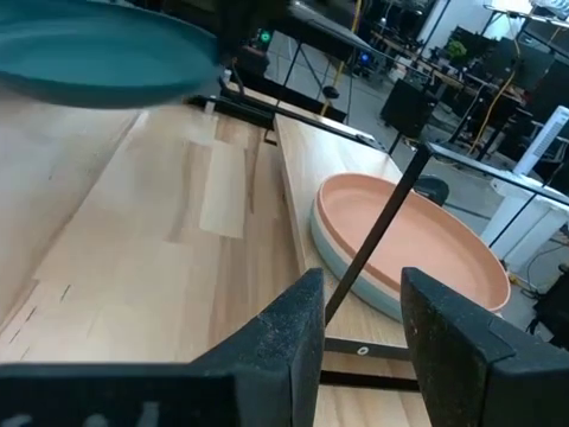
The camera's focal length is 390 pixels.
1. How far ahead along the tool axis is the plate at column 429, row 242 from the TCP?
10.2 inches
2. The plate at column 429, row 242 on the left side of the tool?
no
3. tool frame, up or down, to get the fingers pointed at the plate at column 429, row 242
down
